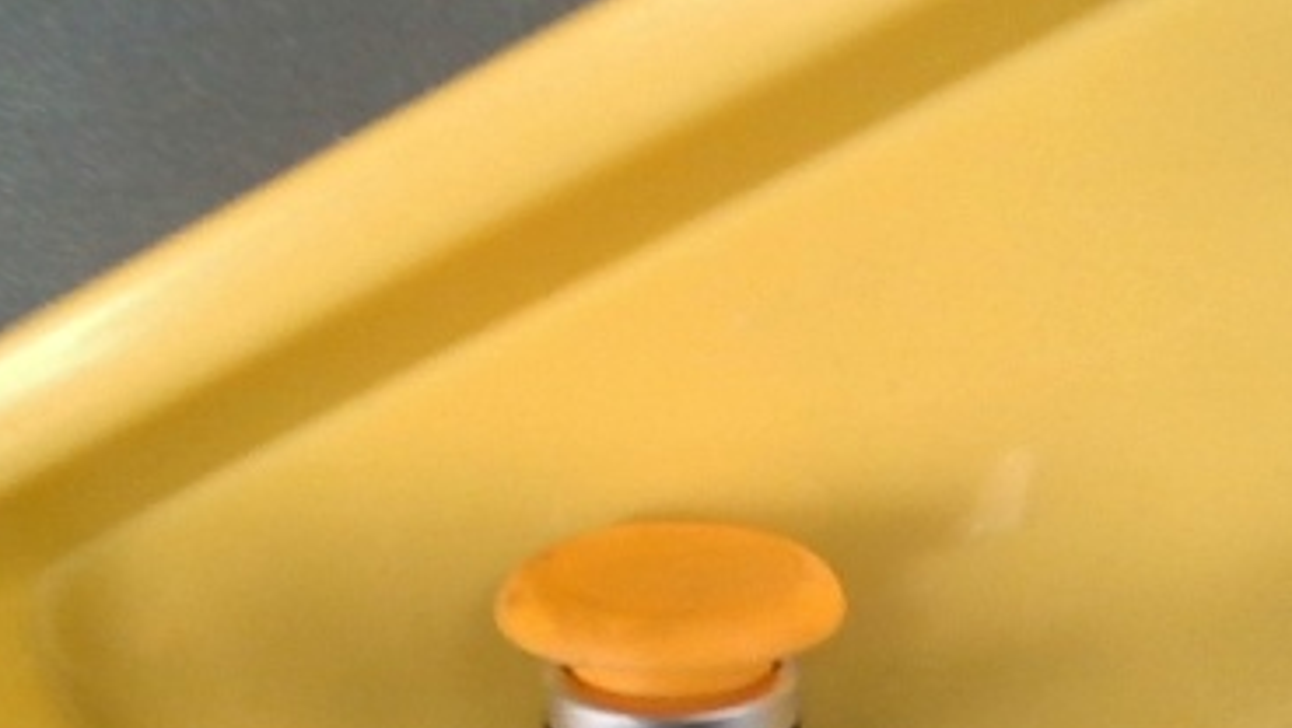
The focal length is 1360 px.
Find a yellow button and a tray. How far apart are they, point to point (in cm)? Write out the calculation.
Yellow button: at (670, 617), depth ≈ 13.7 cm
Tray: at (1216, 215), depth ≈ 16.1 cm
Offset in the image plane ≈ 7.9 cm
Depth offset = 16.1 − 13.7 = 2.4 cm
Total distance = √(offset in the image plane² + depth offset²) = √(7.9² + 2.4²) = 8.3 cm
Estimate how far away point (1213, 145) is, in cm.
15.9
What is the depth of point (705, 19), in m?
0.132
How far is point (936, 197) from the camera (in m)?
0.161
